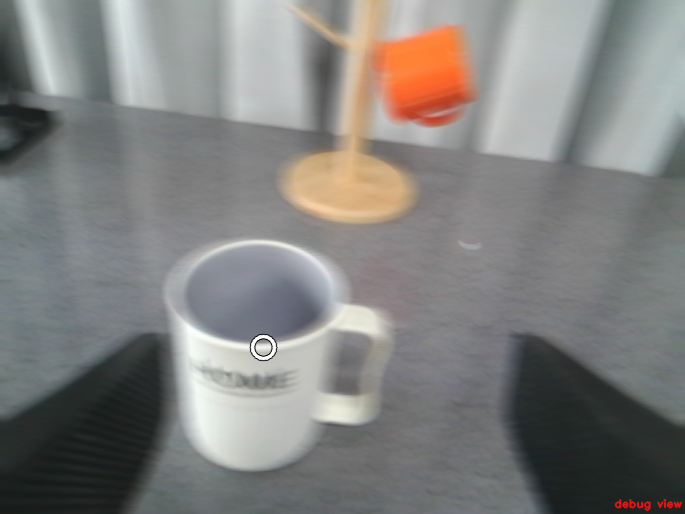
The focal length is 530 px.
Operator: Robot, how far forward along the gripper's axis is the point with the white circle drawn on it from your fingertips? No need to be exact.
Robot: 0.10 m in the pointing direction.
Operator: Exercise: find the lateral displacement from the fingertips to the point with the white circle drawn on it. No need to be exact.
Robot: Approximately 0.04 m left.
